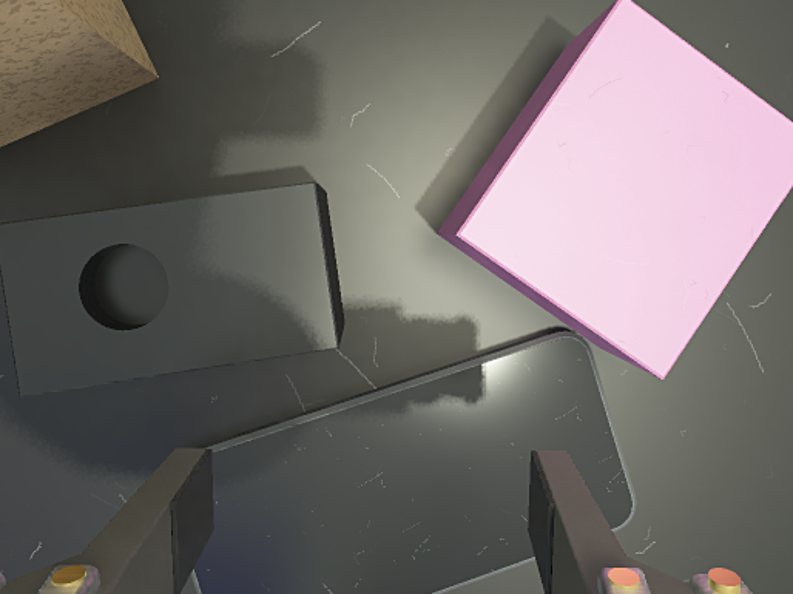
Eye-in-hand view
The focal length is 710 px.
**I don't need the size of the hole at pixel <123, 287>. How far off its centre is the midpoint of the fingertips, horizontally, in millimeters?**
77 mm

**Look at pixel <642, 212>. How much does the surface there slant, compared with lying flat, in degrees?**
0 degrees

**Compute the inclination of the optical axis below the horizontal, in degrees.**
84 degrees

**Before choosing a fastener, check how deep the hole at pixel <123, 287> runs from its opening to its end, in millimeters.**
11 mm

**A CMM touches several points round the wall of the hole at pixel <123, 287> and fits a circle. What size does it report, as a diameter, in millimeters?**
23 mm

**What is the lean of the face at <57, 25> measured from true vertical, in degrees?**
0 degrees

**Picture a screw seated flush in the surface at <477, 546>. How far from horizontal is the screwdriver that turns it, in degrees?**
90 degrees

